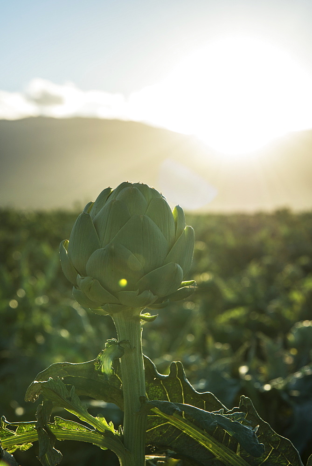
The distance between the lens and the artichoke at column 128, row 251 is 450 millimetres.
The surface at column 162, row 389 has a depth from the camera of 515 millimetres.
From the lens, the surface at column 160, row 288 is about 460 millimetres away.
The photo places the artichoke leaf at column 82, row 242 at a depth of 462 millimetres.
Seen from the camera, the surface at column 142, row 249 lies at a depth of 456 millimetres.
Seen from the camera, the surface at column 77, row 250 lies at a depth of 465 millimetres.
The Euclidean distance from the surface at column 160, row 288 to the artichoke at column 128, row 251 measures 38 millimetres.
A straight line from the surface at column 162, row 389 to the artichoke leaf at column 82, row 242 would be 147 millimetres long.
